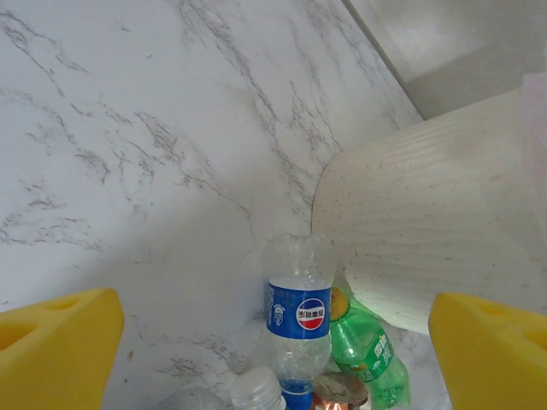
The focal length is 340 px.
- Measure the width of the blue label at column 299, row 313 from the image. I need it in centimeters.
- Maybe 5.3cm.
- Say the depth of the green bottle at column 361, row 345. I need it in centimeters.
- 33.0cm from the camera.
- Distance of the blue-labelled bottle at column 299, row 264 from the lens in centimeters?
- Roughly 28.0cm.
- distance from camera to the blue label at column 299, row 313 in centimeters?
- The camera is 27.7cm from the blue label at column 299, row 313.
